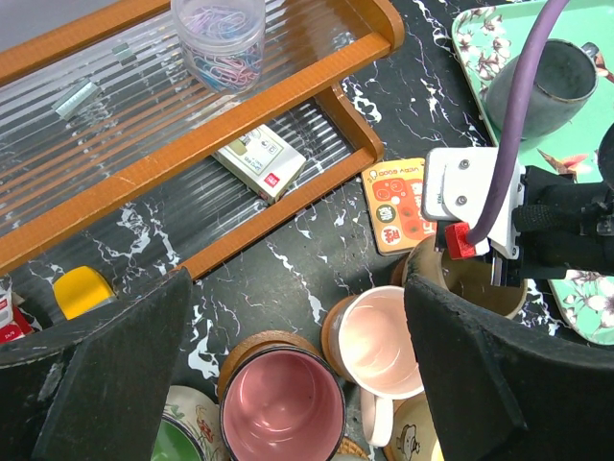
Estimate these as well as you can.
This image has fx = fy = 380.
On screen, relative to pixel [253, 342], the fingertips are higher.
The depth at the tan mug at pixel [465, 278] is 38.8 cm.
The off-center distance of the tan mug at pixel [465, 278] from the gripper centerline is 17.2 cm to the right.
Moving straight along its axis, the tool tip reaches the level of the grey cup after 32.3 cm.
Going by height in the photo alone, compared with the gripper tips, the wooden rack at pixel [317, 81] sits higher.
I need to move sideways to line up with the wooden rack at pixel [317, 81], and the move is 1.3 cm to the right.
